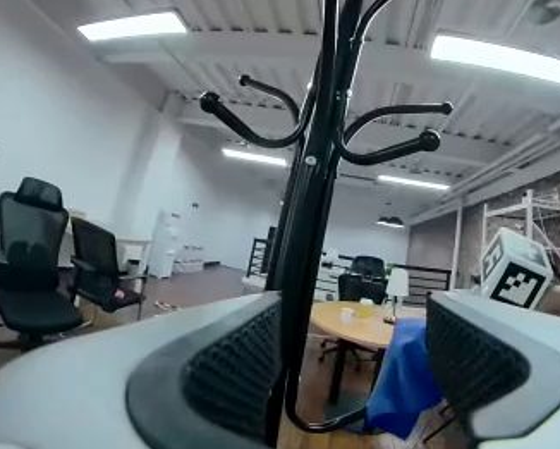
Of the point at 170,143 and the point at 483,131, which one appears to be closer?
the point at 483,131

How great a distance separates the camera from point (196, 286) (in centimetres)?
450.1

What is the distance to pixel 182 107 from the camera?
13.257ft

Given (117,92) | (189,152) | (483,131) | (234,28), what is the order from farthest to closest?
(189,152) → (117,92) → (483,131) → (234,28)

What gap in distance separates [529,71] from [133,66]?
4270mm

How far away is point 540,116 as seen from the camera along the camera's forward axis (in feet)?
5.74

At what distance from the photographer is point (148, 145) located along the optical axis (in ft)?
12.56

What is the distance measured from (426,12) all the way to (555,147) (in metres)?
2.16

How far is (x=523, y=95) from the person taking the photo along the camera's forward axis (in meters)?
1.36

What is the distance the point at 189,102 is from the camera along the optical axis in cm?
402.7

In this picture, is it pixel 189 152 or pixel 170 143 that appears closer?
pixel 170 143

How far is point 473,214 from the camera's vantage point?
3795 mm

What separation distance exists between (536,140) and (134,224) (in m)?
5.29

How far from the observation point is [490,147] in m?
2.68

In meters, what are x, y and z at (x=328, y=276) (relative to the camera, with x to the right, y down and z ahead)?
(0.779, 0.865, 4.287)

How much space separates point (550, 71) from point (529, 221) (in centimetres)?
149.4

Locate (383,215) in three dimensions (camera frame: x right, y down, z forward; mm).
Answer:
(1850, -117, 4438)

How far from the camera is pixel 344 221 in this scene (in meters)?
4.61

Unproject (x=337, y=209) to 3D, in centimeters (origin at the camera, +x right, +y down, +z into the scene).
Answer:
(103.0, -26.8, 465.3)

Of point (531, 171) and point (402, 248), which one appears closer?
point (531, 171)

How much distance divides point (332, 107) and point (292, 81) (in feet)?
9.67

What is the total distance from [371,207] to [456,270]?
2033 mm

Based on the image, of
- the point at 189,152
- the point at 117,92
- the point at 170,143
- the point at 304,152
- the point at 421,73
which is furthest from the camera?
the point at 189,152
